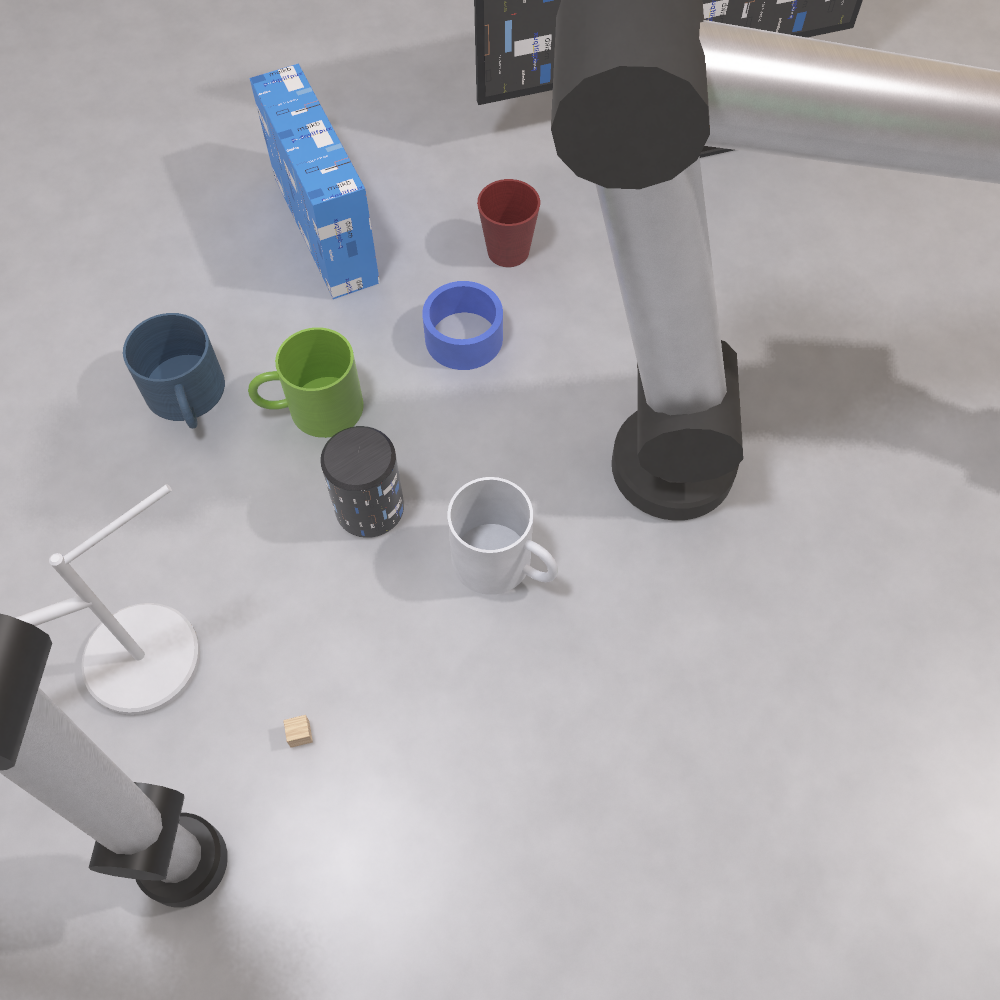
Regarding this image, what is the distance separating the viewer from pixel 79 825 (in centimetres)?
69.7

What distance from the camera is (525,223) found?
1.214 m

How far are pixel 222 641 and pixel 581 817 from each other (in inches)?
15.51

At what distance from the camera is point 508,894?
0.942m

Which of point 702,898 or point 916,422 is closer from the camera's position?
point 702,898

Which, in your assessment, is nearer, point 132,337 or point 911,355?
point 132,337

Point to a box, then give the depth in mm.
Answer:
[317, 180], 1143 mm

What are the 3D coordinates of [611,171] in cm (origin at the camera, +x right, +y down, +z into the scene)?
(7.5, -22.1, 70.8)

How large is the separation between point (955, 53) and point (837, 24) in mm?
236

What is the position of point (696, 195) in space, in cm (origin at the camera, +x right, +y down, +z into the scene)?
(14.4, -22.4, 77.2)

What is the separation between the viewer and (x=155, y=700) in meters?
1.013

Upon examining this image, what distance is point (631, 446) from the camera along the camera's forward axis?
112.4 cm

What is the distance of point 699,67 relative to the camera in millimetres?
663

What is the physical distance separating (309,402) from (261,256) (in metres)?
0.287

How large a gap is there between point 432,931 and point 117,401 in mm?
674

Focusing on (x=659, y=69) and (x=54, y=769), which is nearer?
(x=54, y=769)

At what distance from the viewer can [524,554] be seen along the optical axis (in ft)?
3.400

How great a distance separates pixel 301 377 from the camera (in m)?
1.185
